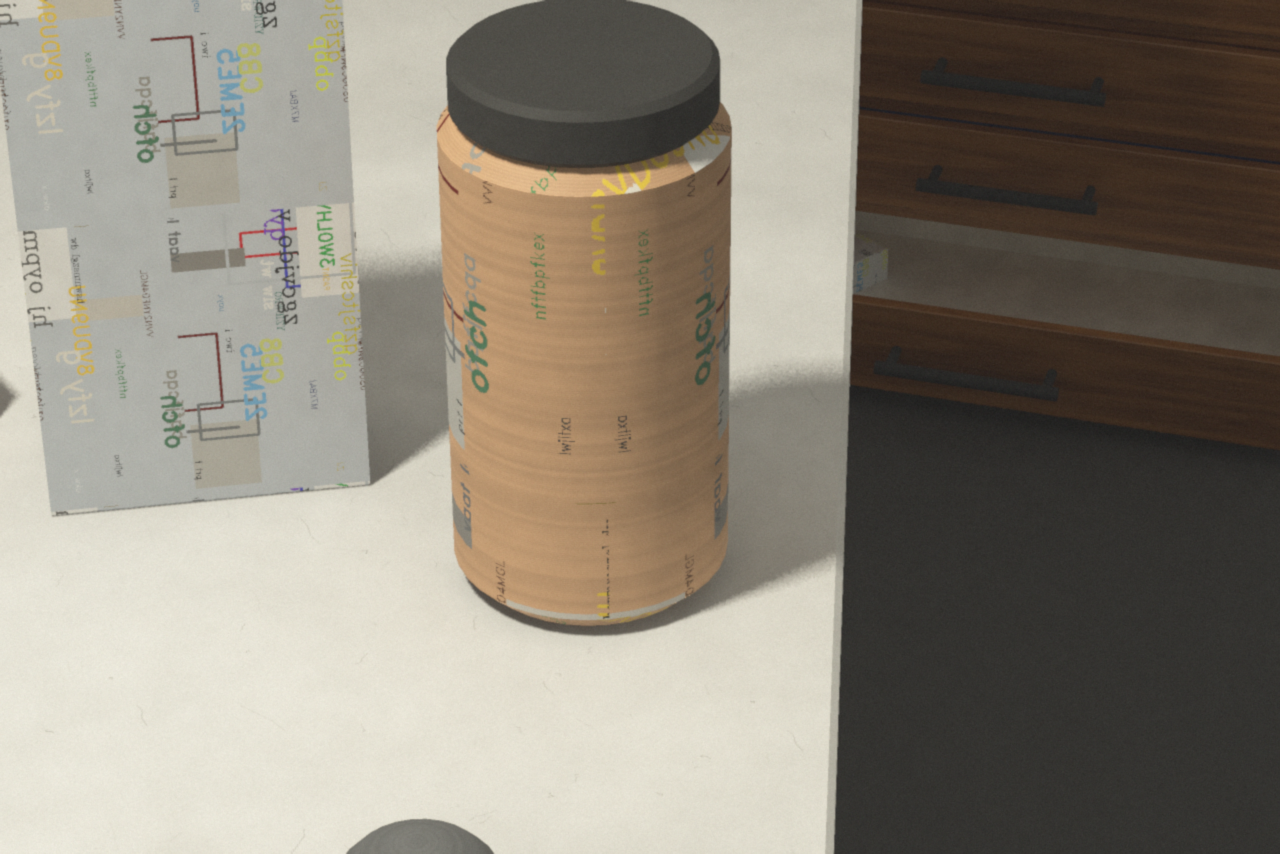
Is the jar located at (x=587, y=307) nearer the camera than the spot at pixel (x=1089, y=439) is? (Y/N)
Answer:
Y.
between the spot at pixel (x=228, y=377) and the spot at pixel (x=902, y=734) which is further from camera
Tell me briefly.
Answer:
The spot at pixel (x=902, y=734) is the more distant one.
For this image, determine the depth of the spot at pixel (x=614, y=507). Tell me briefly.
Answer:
Roughly 841 mm.
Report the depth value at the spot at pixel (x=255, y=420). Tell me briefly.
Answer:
906 mm from the camera.
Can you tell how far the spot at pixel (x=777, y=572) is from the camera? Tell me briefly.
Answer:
About 887 mm from the camera.
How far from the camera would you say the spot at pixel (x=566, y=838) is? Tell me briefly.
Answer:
Roughly 795 mm.
